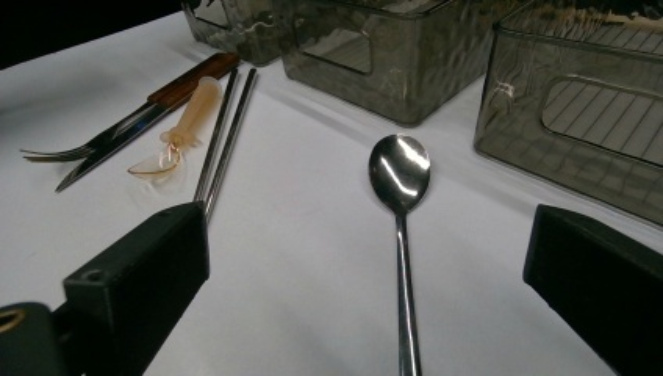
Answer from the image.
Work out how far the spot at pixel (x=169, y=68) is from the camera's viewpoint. Roughly 14.7 in.
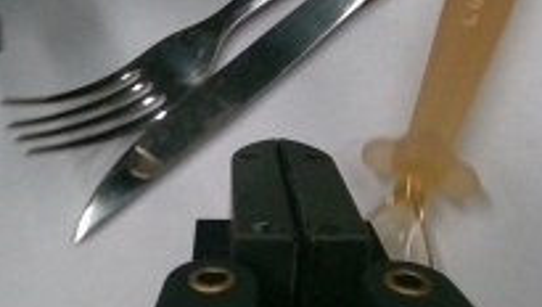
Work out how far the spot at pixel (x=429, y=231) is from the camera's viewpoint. Roughly 5.5 in.
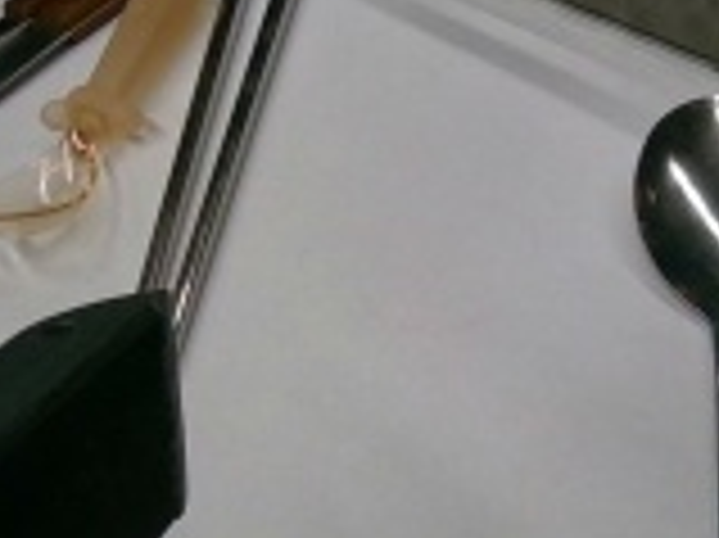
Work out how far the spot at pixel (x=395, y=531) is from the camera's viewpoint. Roughly 6.7 in.
